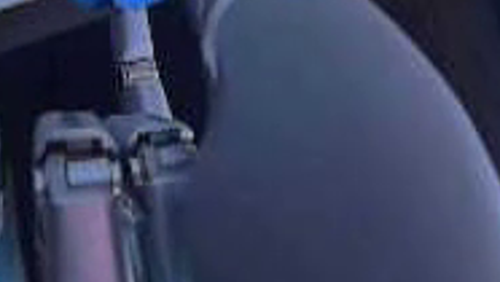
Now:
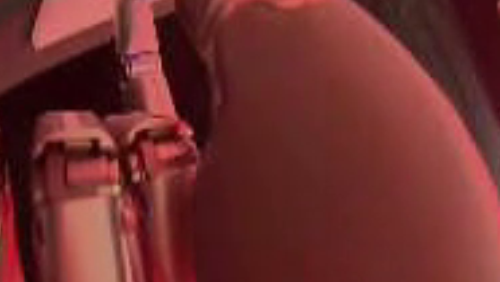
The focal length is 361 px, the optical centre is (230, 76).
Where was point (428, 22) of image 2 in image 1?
[472, 41]
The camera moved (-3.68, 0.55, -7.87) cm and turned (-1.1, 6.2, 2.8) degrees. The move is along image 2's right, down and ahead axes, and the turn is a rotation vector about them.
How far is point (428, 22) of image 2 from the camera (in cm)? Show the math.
In image 1: (472, 41)
Lens distortion: too large to triangulate
Depth by eye: about 164.3 cm
